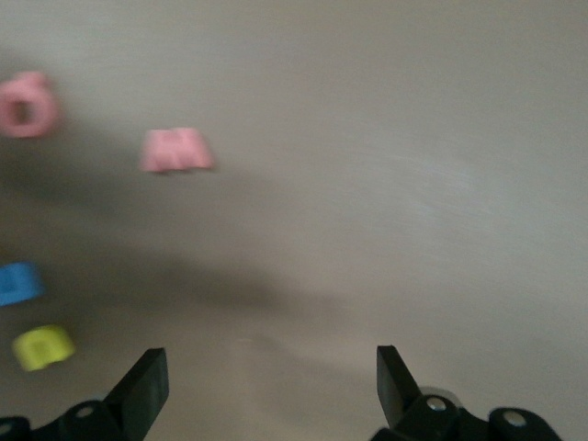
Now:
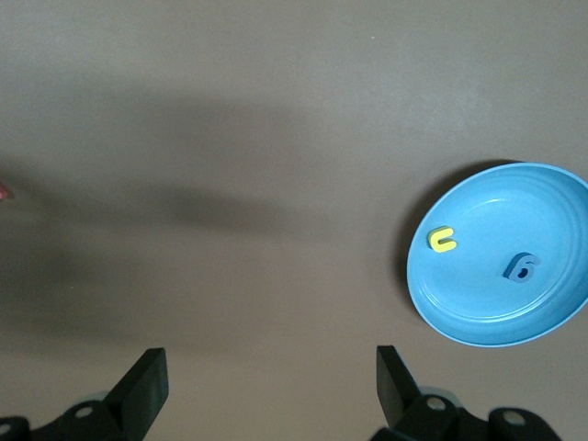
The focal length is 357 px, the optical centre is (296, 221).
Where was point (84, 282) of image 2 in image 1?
[268, 336]
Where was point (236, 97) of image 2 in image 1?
out of view
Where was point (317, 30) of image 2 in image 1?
out of view
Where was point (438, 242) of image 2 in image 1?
out of view
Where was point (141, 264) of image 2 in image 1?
[378, 324]
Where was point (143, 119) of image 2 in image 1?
[469, 100]
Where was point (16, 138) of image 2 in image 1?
[260, 82]
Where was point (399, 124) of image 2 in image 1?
out of view
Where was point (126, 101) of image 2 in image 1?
[453, 67]
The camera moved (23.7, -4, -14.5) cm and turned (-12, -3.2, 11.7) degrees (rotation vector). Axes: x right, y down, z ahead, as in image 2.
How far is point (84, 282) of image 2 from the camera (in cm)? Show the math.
In image 1: (268, 336)
Lens distortion: small
Without the rotation = (268, 336) rotated by (12, 3.2, -11.7) degrees = (304, 259)
Disparity in x = 304 − 84 = 220 px
Pixels from centre = 304 − 296 = 8 px
Depth = (focal length × move right − pixels from centre × move ahead) / disparity = (357 × 23.7 − 8 × (-14.5)) / 220 = (8460.9 − (-116)) / 220 = 8576.9 / 220 = 39.0 cm
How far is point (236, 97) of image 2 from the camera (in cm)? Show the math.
In image 1: out of view, so can't triangulate
Depth by eye ≈ 32.4 cm
